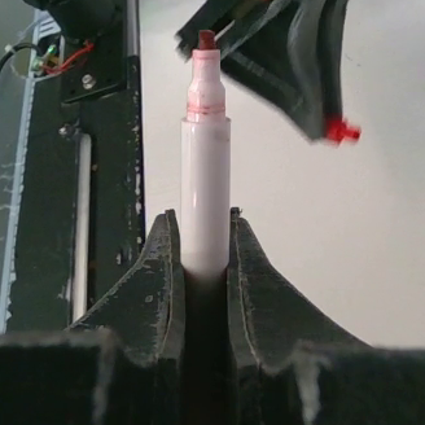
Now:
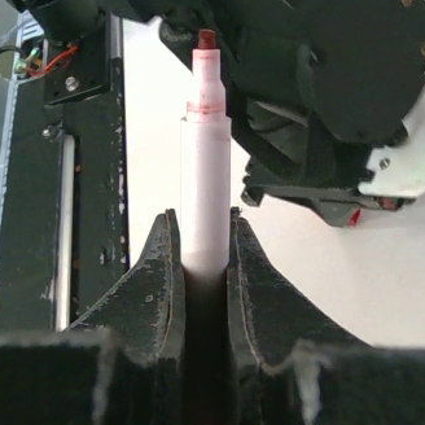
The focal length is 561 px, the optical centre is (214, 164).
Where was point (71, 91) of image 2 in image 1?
[88, 89]
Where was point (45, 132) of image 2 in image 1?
[62, 131]
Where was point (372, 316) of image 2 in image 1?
[393, 321]
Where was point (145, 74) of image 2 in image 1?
[162, 72]
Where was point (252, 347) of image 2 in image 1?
on the gripper
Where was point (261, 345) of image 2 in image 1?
on the gripper
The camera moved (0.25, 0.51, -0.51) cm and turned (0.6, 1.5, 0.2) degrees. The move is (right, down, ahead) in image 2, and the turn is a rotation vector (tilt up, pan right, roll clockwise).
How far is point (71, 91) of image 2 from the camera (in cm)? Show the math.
In image 1: (88, 89)
Lens distortion: small
With the camera's turn undone = (88, 89) rotated by (-0.6, -1.5, -0.2) degrees = (72, 95)
Parallax in y = 95 - 91 = 4 px, too small to triangulate
Depth by eye ~ 55.0 cm
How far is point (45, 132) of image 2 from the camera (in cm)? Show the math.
In image 1: (62, 131)
Lens distortion: small
With the camera's turn undone = (62, 131) rotated by (-0.6, -1.5, -0.2) degrees = (46, 137)
Parallax in y = 137 - 132 = 5 px, too small to triangulate
Depth by eye ~ 53.7 cm
